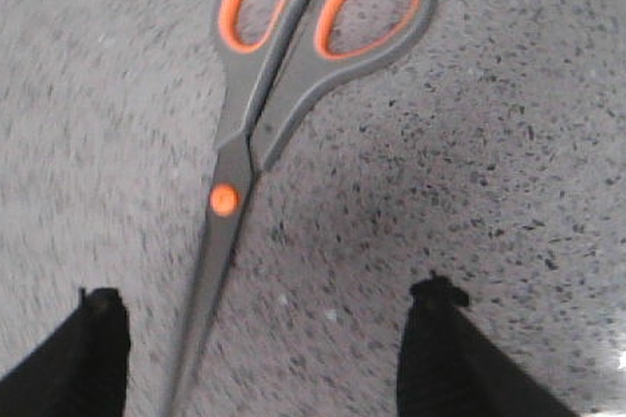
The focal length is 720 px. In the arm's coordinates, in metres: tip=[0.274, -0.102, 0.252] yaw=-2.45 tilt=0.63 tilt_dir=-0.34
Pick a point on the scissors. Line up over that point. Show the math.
Scissors: at (268, 103)
Where the gripper would land: (396, 305)
Error right in the picture: about -0.048 m
Error up in the picture: about 0.071 m
Picture right, in the arm's axes = (cos(yaw), sin(yaw)) = (cos(-2.45), sin(-2.45)) = (-0.770, -0.638)
Picture up, in the arm's axes = (-sin(yaw), cos(yaw)) = (0.638, -0.770)
Move = error right * picture right + error up * picture up = -0.048 * (-0.770, -0.638) + 0.071 * (0.638, -0.770) = (0.082, -0.024) m
Target = tip + move = (0.274, -0.102) + (0.082, -0.024) = (0.356, -0.126) m
Distance to move = sqrt(0.082^2 + (-0.024)^2) = 0.085 m
Lined up before the move (within 0.02 m)? 0.085 >= 0.02, so no
